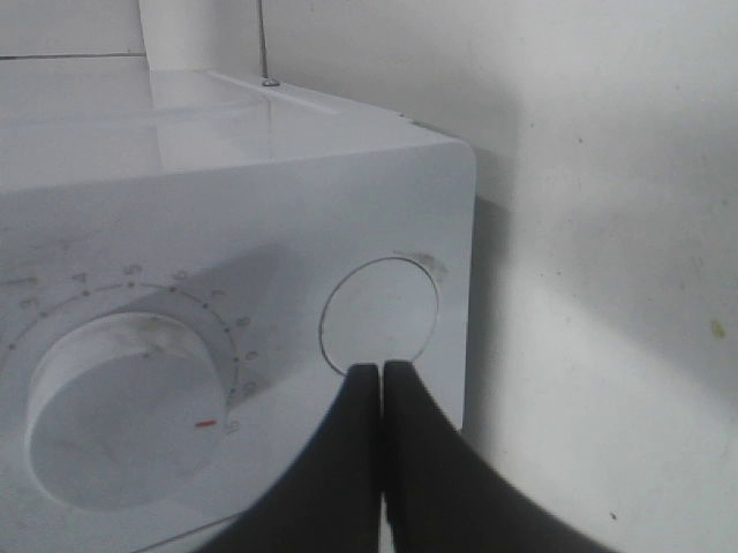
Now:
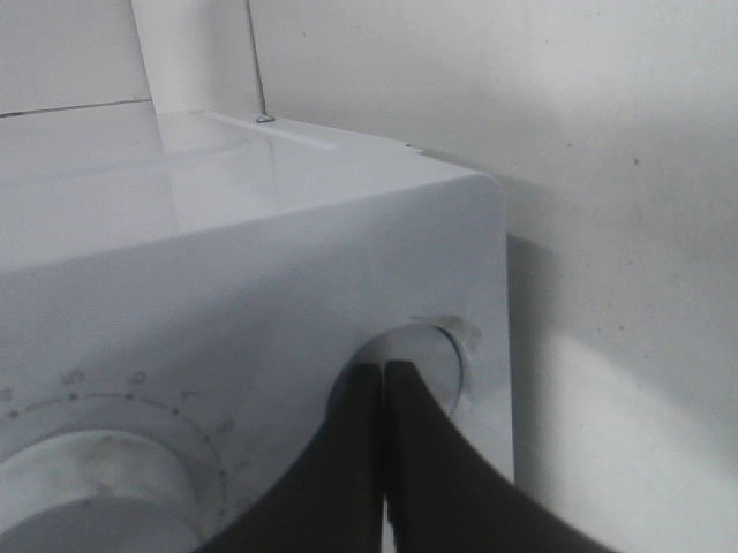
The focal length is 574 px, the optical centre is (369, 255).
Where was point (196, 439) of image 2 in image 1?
[220, 329]
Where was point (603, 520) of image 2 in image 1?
[533, 429]
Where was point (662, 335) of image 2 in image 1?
[587, 278]
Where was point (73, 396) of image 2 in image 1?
[131, 284]
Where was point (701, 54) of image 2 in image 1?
[632, 59]
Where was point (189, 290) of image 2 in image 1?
[224, 211]
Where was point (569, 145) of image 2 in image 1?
[531, 124]
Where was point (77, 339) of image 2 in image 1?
[138, 239]
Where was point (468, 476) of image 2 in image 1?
on the gripper
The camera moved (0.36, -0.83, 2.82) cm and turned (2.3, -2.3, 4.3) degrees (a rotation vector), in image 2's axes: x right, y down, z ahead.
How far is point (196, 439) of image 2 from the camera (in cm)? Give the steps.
In image 1: (220, 329)
Lens distortion: small
With the camera's turn undone = (220, 329) rotated by (-2.3, 2.3, -4.3) degrees = (250, 362)
Disparity in y = 362 - 439 = -77 px
Pixels from centre = 362 - 255 = 107 px
Depth = (focal length * move down - pixels from centre * move ahead) / disparity = (574 * (-0.83) - 107 * 2.82) / (-77) = (-476.42 - 301.74) / (-77) = -778.16 / (-77) = 10.1 cm
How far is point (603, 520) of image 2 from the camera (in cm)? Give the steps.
In image 1: (533, 429)
Lens distortion: small
With the camera's turn undone = (533, 429) rotated by (-2.3, 2.3, -4.3) degrees = (574, 443)
Disparity in y = 443 - 520 = -77 px
Pixels from centre = 443 - 255 = 188 px
Depth = (focal length * move down - pixels from centre * move ahead) / disparity = (574 * (-0.83) - 188 * 2.82) / (-77) = (-476.42 - 530.16) / (-77) = -1006.58 / (-77) = 13.1 cm
